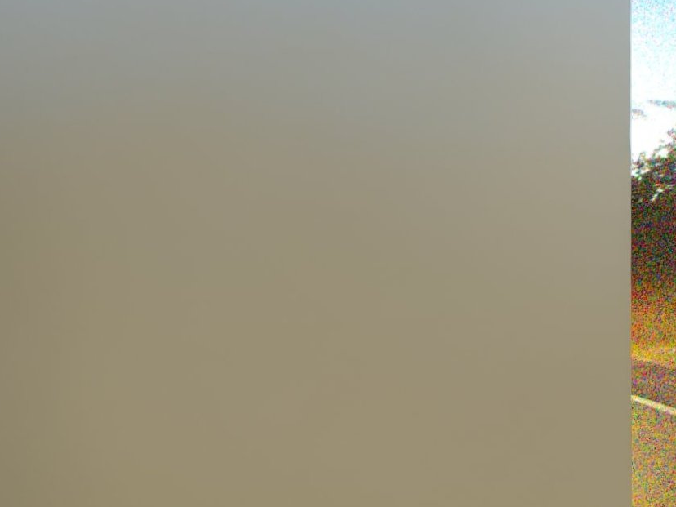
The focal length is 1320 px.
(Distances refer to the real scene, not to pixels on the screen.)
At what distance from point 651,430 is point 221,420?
15.9 feet

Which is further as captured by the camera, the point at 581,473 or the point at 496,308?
the point at 496,308

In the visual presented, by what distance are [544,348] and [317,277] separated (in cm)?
5655

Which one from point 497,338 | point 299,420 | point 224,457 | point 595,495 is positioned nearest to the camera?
point 595,495

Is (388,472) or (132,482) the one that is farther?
(388,472)

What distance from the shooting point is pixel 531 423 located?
1517 centimetres

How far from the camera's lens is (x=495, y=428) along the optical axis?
14592 millimetres

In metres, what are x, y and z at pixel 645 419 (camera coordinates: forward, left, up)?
(15.72, -3.65, -1.88)

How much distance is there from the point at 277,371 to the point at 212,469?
12.7 m

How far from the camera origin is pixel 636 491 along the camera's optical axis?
10.2 metres

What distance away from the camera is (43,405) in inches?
641

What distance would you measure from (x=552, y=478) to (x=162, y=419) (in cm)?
563

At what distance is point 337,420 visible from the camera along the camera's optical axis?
15182 millimetres

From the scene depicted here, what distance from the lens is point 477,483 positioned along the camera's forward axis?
1042 cm

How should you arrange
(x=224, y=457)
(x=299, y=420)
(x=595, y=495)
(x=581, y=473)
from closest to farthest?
1. (x=595, y=495)
2. (x=581, y=473)
3. (x=224, y=457)
4. (x=299, y=420)

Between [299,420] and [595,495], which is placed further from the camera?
[299,420]

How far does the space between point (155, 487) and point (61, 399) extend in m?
7.80

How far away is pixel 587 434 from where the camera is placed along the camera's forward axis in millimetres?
14045

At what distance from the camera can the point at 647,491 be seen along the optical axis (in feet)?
33.2

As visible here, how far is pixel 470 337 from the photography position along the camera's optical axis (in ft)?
54.7

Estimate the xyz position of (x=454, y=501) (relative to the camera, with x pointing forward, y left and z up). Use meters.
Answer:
(9.55, -0.84, -1.72)

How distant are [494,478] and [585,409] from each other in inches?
258

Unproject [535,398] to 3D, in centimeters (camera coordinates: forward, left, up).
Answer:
(1853, -278, -195)
